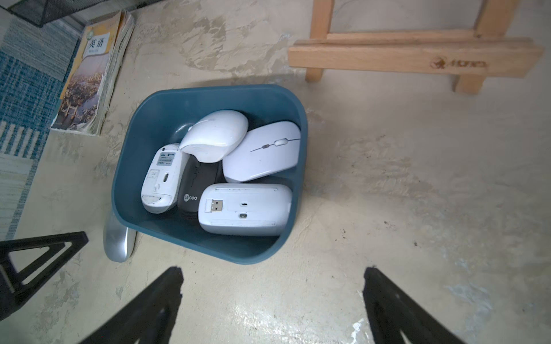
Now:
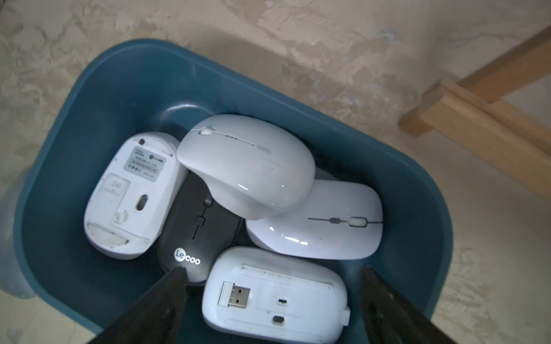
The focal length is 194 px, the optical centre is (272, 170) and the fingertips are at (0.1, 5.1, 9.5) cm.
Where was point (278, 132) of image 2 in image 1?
[221, 110]
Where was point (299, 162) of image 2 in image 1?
[232, 119]
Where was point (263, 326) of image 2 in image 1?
[233, 220]
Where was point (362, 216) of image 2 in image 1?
[283, 138]
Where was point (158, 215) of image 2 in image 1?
[174, 181]
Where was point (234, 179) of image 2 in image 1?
[198, 141]
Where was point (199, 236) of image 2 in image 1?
[195, 183]
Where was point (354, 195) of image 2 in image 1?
[277, 128]
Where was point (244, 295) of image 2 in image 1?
[220, 204]
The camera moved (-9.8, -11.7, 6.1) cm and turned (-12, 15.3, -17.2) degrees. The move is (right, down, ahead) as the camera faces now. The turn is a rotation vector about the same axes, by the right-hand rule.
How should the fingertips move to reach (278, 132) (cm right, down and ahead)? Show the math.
Match in image 1: (221, 110)
Lens distortion: small
Without the rotation = (221, 110) rotated by (12, -15.3, 17.2) degrees = (184, 28)
Shift in y = 28 - 132 = -104 px
Pixels from centre = 28 - 170 = -142 px
Depth = (focal length * move down - pixels from centre * move ahead) / shift = (194 * (-11.7) - (-142) * 6.1) / (-104) = (-2269.8 - (-866.2)) / (-104) = -1403.6 / (-104) = 13.5 cm
Right of the camera = (x - centre x) * depth / focal length = (278 - 272) * 13.5 / 194 = 0.4 cm
Down from the camera = (y - centre y) * depth / focal length = (132 - 170) * 13.5 / 194 = -2.6 cm
From the fingertips = (right, down, depth) - fingertips = (0.4, -2.6, 13.5) - (0.1, 5.1, 9.5) = (0.3, -7.7, 4.0) cm
If I closed now, would that point be between the fingertips? no
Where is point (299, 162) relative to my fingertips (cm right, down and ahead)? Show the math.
Match in image 1: (232, 119)
Lens distortion: small
Without the rotation = (232, 119) rotated by (12, -15.3, 17.2) degrees = (195, 45)
Shift in y = 45 - 162 = -117 px
Pixels from centre = 45 - 170 = -125 px
Depth = (focal length * move down - pixels from centre * move ahead) / shift = (194 * (-11.7) - (-125) * 6.1) / (-117) = (-2269.8 - (-762.5)) / (-117) = -1507.3 / (-117) = 12.9 cm
Right of the camera = (x - centre x) * depth / focal length = (299 - 272) * 12.9 / 194 = 1.8 cm
Down from the camera = (y - centre y) * depth / focal length = (162 - 170) * 12.9 / 194 = -0.5 cm
From the fingertips = (right, down, depth) - fingertips = (1.8, -0.5, 12.9) - (0.1, 5.1, 9.5) = (1.7, -5.6, 3.4) cm
If I closed now, would that point be between the fingertips? no
